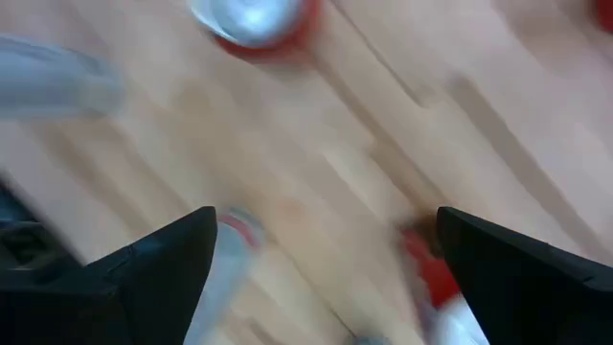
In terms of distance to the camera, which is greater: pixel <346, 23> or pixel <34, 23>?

Pixel <34, 23>.

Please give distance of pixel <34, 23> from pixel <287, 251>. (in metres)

0.324 metres.

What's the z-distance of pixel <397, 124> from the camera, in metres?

0.264 metres.

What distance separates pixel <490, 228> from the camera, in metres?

0.086 metres.

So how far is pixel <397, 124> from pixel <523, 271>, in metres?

0.205 metres.

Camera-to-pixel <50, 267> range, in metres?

0.300 metres.

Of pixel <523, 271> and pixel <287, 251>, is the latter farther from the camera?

Yes.

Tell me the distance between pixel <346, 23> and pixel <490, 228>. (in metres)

0.217 metres.

